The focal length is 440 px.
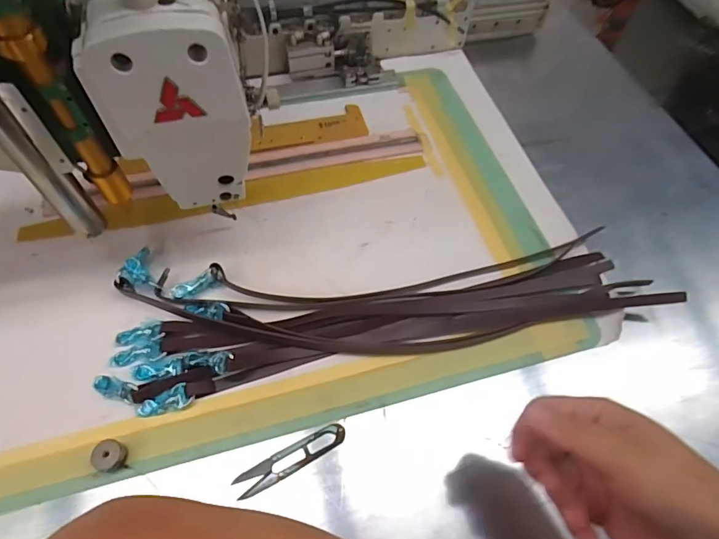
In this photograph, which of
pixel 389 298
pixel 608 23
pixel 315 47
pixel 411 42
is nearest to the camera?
pixel 389 298

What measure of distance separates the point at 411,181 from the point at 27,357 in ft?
1.525

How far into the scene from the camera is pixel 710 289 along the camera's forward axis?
486mm

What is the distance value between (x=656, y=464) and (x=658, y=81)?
48.03 inches

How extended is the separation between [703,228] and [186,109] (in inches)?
23.04

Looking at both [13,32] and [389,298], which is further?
[389,298]

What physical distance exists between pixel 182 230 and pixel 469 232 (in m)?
0.337

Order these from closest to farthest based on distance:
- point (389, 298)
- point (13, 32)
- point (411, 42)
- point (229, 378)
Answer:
point (13, 32)
point (229, 378)
point (389, 298)
point (411, 42)

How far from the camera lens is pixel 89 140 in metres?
0.370

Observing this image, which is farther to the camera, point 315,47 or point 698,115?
point 698,115

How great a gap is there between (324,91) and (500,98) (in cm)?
27.8

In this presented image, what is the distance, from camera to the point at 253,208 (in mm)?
532

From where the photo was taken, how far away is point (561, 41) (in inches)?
29.15

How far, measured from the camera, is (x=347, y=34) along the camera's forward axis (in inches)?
25.32

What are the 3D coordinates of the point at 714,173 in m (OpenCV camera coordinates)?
(0.480, -0.129, 0.599)

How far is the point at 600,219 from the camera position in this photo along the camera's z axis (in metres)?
0.549

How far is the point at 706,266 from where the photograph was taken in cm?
50.3

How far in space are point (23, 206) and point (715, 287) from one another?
2.593ft

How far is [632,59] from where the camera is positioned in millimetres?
1331

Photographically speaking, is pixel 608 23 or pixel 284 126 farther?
pixel 608 23

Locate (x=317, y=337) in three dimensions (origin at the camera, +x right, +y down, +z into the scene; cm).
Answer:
(-4.2, 6.9, 44.6)

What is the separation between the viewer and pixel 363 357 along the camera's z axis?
1.466 feet

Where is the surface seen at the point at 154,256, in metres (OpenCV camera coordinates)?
(-0.231, -0.015, 0.499)
